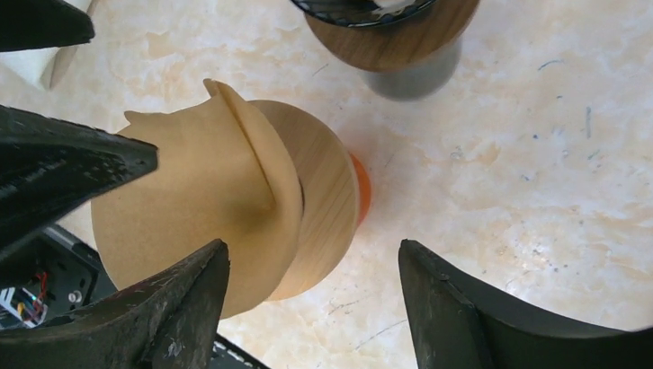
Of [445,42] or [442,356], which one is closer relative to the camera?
[442,356]

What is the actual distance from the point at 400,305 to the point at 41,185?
29.6 centimetres

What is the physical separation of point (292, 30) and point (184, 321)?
0.329m

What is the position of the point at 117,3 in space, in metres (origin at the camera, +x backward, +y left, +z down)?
(-0.431, 0.232, -0.201)

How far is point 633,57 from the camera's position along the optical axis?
296mm

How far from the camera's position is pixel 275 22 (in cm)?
37.8

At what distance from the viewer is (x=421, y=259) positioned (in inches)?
4.73

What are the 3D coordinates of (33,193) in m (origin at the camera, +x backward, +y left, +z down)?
(-0.122, 0.093, 0.003)

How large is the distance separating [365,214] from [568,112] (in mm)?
183

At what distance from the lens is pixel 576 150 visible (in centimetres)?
30.7

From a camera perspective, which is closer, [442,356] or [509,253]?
[442,356]

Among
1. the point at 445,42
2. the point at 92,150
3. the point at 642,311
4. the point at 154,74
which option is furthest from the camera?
the point at 154,74

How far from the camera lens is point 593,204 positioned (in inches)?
11.98

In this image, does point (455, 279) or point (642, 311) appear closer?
point (455, 279)

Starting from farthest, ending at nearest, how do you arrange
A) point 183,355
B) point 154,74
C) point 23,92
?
point 23,92 → point 154,74 → point 183,355

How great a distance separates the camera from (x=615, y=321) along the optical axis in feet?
0.985

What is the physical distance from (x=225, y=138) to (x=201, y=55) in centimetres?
27.3

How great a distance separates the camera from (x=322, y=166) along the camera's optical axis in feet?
0.712

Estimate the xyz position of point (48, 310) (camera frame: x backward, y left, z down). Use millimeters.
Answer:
(-455, 332, 150)

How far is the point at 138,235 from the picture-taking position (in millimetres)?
188

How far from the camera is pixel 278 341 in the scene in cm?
38.2

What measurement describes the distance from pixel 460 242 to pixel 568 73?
161 millimetres

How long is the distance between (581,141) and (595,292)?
0.120m
